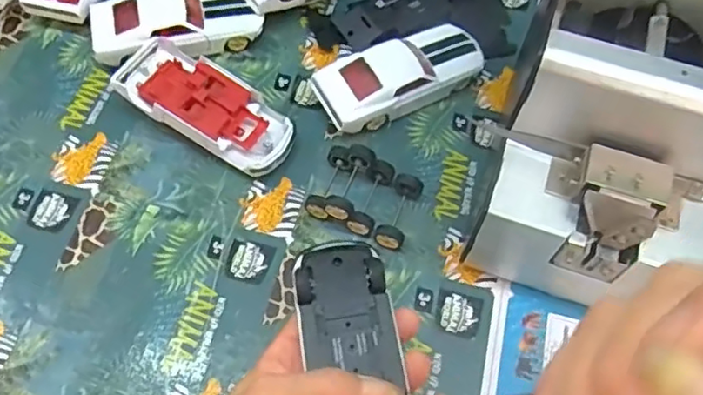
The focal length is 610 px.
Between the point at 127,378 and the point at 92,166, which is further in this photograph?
the point at 92,166

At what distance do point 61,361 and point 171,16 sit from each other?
0.845 ft

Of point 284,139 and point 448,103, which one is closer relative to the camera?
point 284,139

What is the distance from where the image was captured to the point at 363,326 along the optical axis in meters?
0.328

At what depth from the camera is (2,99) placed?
46.0 cm

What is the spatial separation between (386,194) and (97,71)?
0.808 ft

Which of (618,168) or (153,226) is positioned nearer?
(618,168)

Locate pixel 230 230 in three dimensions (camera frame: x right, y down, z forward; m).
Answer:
(-0.082, 0.023, 0.414)

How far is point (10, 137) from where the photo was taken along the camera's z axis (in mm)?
443

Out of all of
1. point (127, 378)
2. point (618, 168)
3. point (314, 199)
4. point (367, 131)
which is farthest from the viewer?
point (367, 131)

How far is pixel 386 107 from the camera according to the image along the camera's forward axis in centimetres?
44.2

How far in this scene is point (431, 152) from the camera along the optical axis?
0.450 metres

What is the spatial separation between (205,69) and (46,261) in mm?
170

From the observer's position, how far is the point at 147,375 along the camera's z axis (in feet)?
1.205

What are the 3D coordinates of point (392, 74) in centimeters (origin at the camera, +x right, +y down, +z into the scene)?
(3.0, -8.9, 44.1)

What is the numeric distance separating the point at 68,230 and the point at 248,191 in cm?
12.3

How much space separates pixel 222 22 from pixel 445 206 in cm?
22.4

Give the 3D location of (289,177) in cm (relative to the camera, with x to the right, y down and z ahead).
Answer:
(-4.5, -1.5, 43.7)

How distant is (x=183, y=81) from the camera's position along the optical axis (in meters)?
0.439

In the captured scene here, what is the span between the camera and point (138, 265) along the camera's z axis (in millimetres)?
400

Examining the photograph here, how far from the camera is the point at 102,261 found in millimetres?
401

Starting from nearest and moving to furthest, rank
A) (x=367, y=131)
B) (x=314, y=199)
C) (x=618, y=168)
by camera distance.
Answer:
(x=618, y=168)
(x=314, y=199)
(x=367, y=131)

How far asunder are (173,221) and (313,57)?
0.572 ft
